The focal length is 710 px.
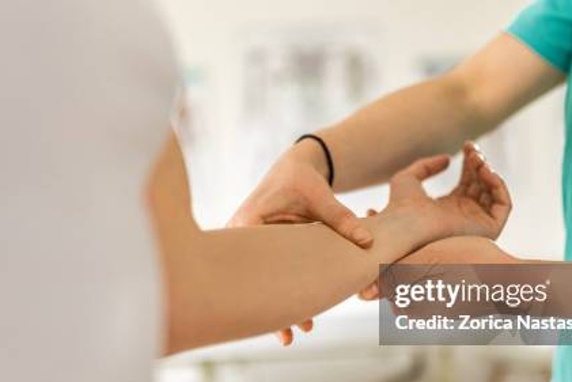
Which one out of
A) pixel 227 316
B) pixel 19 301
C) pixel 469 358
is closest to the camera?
pixel 19 301

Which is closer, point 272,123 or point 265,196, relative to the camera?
point 265,196

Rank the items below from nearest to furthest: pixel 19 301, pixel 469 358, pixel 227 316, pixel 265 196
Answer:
pixel 19 301
pixel 227 316
pixel 265 196
pixel 469 358

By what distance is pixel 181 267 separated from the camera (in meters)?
0.57

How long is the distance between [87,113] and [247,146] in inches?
134

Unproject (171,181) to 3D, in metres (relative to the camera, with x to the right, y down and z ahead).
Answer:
(-0.09, -0.01, 0.56)

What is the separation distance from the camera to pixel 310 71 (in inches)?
152

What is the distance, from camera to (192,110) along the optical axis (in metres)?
3.77

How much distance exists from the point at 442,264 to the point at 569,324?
0.14 meters

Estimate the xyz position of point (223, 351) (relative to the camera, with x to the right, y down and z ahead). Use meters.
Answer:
(-0.27, 0.68, 3.02)

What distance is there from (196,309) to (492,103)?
604 millimetres

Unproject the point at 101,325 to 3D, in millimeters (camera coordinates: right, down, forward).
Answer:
(-103, 75, 397)

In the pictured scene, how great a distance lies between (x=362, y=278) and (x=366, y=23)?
10.7 feet

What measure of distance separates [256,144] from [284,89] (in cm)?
34

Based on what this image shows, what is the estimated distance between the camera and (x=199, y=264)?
1.90 ft

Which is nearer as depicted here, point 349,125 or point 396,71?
point 349,125

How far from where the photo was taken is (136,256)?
0.42m

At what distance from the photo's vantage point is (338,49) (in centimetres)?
385

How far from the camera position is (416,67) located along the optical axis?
384 cm

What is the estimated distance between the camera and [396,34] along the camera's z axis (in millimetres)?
3841

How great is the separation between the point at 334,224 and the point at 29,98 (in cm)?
44

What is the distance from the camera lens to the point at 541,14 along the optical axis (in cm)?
96

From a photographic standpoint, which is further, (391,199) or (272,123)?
(272,123)
